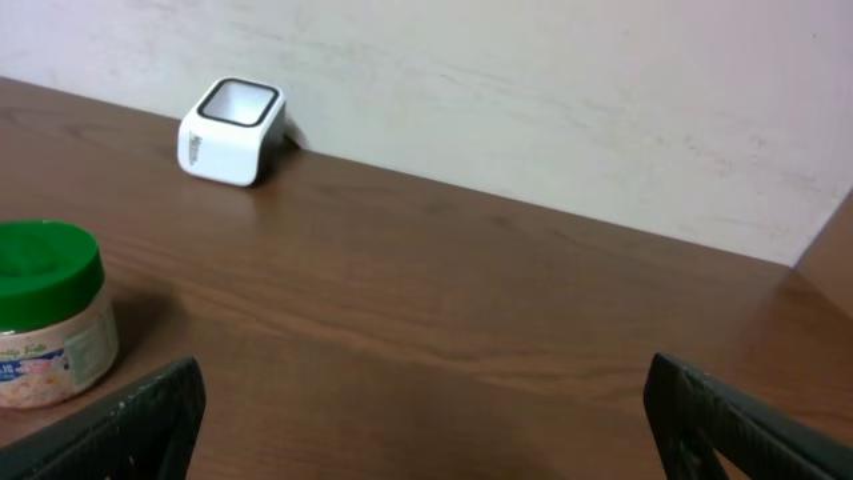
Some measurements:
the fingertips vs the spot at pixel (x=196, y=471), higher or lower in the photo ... higher
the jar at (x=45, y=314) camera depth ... 20.3 centimeters
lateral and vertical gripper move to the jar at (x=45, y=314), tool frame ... 17.9 centimeters left / 4.6 centimeters down
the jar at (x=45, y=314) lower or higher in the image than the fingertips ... higher
